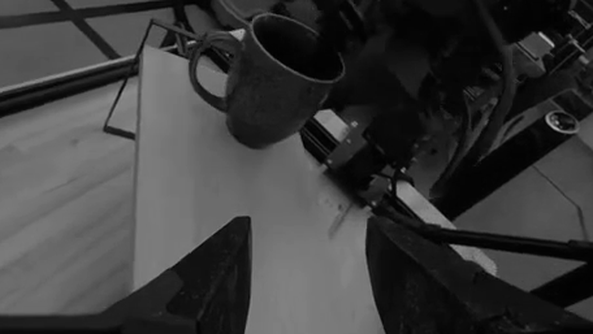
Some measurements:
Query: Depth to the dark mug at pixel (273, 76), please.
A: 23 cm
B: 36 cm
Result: B: 36 cm
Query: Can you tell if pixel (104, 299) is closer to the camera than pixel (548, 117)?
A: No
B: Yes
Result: B: Yes
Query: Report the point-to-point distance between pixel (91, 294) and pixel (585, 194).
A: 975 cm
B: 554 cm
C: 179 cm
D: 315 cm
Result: B: 554 cm
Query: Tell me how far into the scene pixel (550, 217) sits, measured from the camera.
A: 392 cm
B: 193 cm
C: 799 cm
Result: A: 392 cm
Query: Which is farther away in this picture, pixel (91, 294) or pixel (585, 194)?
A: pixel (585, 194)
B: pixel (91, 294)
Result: A: pixel (585, 194)
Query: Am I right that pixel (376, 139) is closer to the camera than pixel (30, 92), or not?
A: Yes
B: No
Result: B: No
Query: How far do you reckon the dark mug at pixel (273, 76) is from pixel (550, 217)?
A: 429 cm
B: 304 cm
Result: A: 429 cm
